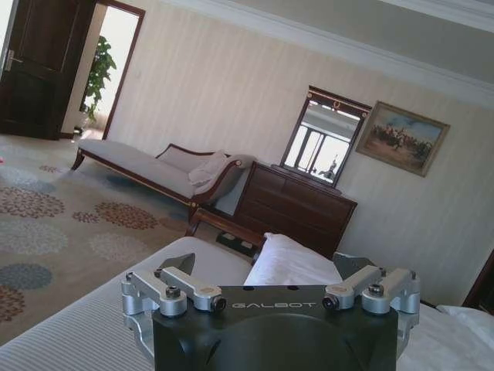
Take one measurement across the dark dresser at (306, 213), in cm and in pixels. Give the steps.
Actual size ≈ 113.3 cm
Opposite edges: (244, 190), (344, 228)
Apparent size = √((344 − 244)² + (228 − 190)²) = 107 px
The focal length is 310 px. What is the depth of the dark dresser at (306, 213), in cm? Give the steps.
Distance = focal length × actual size ÷ apparent size = 310 × 113.3 ÷ 107 = 328.3 cm
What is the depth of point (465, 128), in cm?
325.9
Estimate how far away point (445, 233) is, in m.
3.382
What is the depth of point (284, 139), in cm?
366.9
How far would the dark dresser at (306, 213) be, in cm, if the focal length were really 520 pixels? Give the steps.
Distance = focal length × actual size ÷ apparent size = 520 × 113.3 ÷ 107 = 550.6 cm
